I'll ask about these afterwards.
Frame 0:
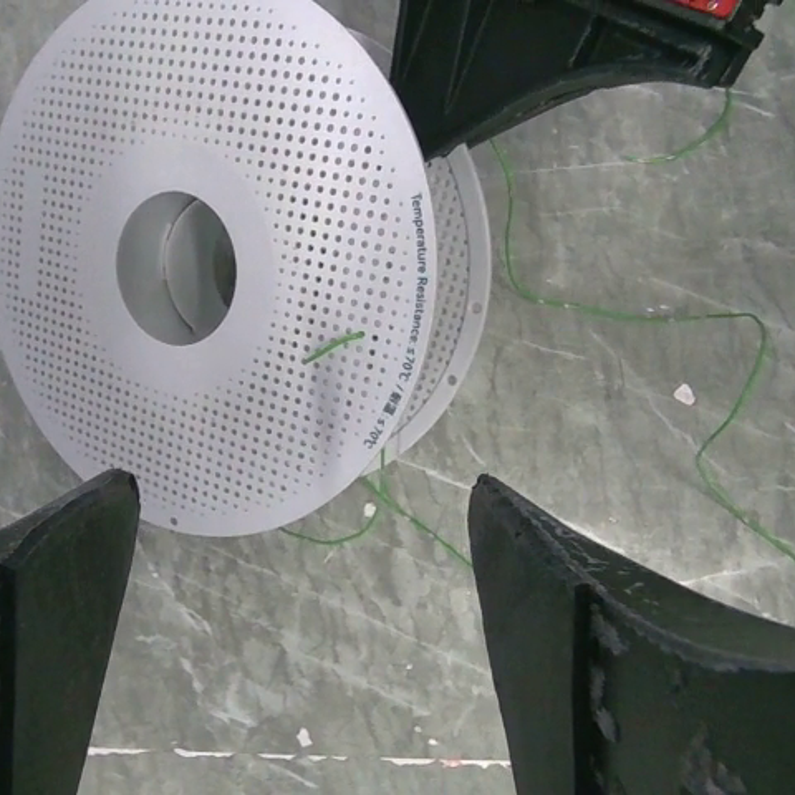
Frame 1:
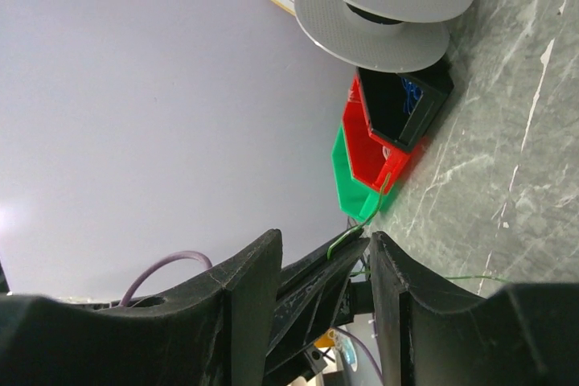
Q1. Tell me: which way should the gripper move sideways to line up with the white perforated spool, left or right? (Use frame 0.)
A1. left

